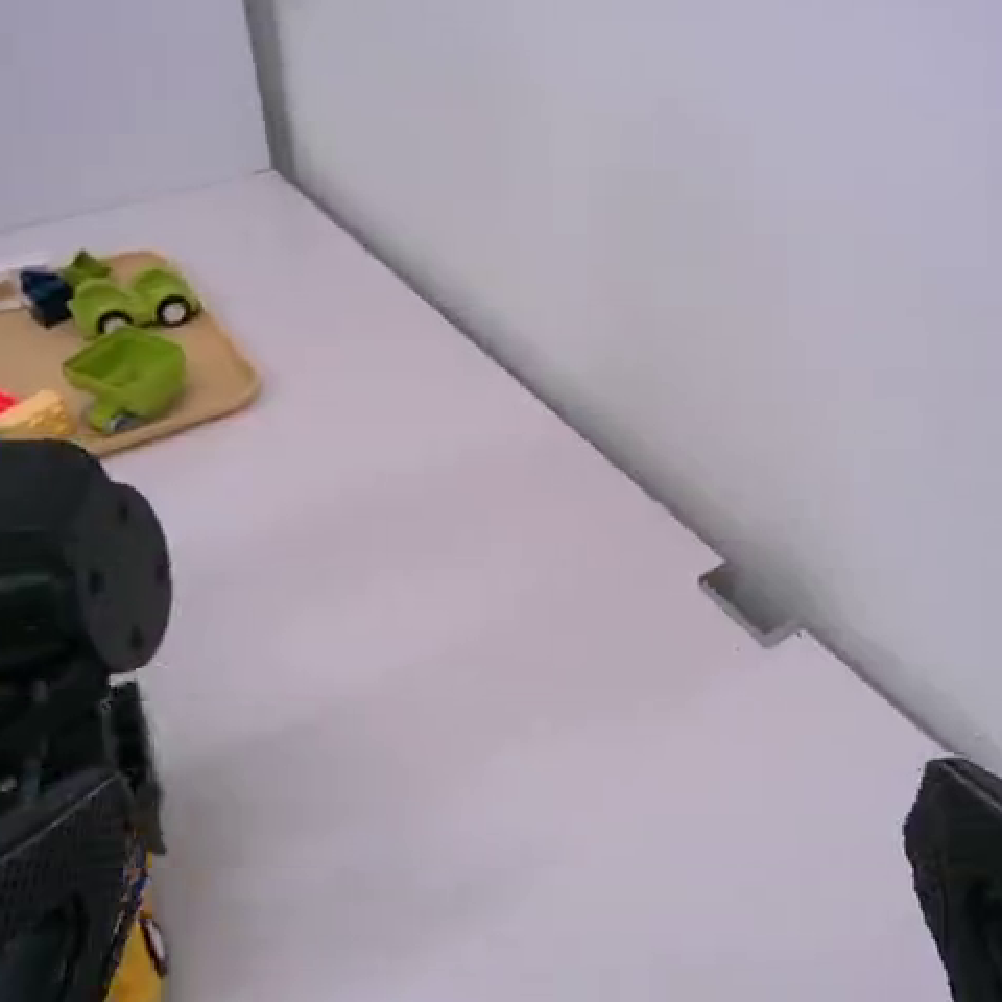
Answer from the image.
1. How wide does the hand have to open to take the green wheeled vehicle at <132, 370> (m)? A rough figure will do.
0.07 metres
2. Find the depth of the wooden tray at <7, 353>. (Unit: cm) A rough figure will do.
66 centimetres
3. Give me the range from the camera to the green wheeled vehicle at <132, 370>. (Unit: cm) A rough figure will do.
62 centimetres
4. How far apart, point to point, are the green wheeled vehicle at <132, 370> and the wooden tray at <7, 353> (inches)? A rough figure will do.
5 inches
